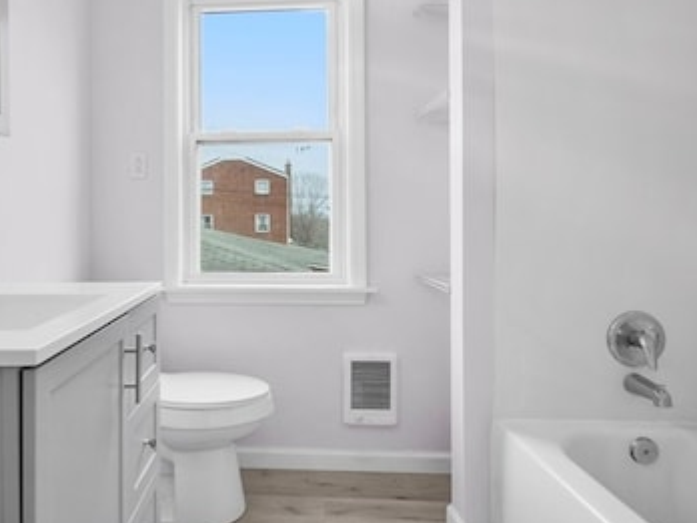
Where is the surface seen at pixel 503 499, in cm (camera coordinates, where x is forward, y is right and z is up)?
(194, 44, -70)

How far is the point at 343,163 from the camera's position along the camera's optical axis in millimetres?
2574

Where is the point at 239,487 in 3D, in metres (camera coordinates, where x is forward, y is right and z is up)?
(2.14, -0.39, -0.78)

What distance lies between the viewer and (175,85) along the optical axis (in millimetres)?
2420

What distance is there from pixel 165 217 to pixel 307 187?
62 centimetres

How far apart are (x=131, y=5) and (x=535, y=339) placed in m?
2.00

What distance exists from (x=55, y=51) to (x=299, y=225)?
1190 millimetres

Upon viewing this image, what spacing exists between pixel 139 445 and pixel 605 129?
1.62 m

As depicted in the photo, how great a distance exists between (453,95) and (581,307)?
0.77m

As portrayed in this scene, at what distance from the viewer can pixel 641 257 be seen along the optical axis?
6.61ft

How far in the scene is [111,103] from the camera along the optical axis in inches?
95.0

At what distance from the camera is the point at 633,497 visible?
1.91 metres

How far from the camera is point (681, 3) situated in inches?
77.4

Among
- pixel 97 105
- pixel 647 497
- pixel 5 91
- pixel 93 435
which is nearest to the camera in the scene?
pixel 93 435

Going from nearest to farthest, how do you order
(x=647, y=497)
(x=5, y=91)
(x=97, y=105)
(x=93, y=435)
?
1. (x=93, y=435)
2. (x=5, y=91)
3. (x=647, y=497)
4. (x=97, y=105)

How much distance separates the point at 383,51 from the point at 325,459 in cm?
168

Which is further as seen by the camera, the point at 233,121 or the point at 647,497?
the point at 233,121

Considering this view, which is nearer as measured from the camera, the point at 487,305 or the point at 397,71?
the point at 487,305

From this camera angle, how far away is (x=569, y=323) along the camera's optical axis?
2.02m

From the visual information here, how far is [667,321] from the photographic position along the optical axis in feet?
6.68

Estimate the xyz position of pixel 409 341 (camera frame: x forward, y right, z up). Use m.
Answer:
(2.58, 0.23, -0.32)

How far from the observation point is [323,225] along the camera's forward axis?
2633 millimetres

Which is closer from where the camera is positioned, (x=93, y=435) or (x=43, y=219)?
(x=93, y=435)
